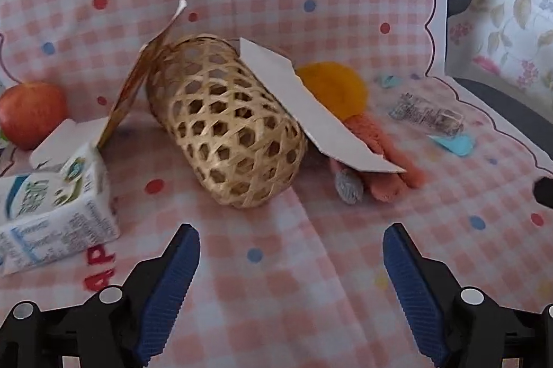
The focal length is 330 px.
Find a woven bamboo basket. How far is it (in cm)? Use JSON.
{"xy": [228, 126], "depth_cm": 18.5}
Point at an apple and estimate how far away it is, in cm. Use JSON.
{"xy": [32, 115], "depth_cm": 24.6}
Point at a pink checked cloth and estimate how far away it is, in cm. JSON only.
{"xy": [286, 290], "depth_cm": 16.9}
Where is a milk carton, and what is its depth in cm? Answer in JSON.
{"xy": [48, 215], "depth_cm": 15.0}
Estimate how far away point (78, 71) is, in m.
0.289
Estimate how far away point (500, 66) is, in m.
0.584
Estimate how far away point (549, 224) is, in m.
0.219
